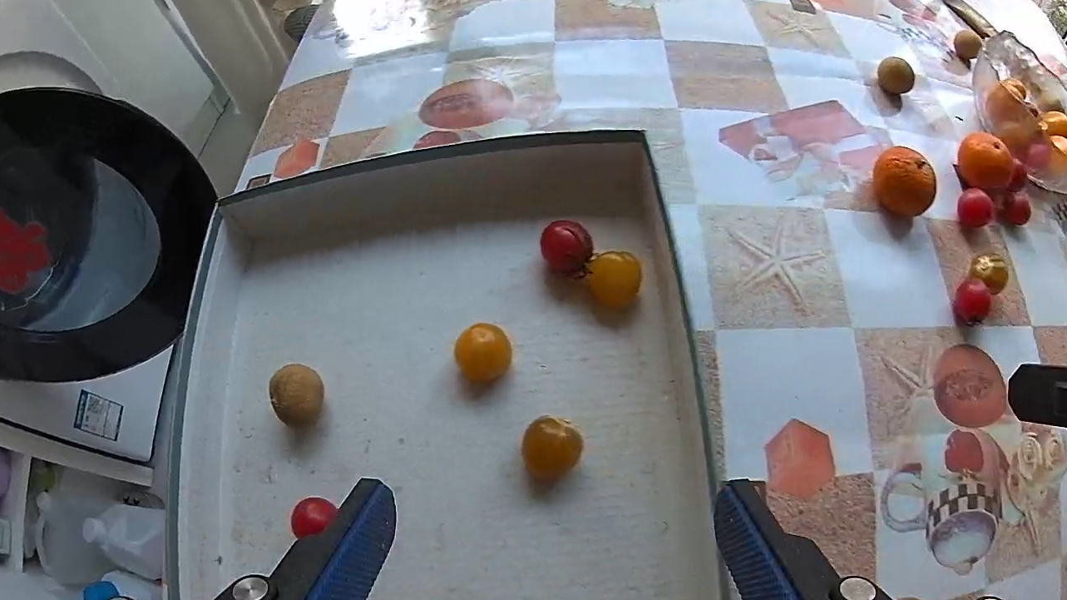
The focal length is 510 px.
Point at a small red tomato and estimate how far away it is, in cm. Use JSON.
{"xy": [565, 244], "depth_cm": 20.0}
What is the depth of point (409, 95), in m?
0.269
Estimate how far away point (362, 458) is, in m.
0.194
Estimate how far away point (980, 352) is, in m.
0.192
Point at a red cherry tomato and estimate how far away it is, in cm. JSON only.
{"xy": [975, 206], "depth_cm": 20.1}
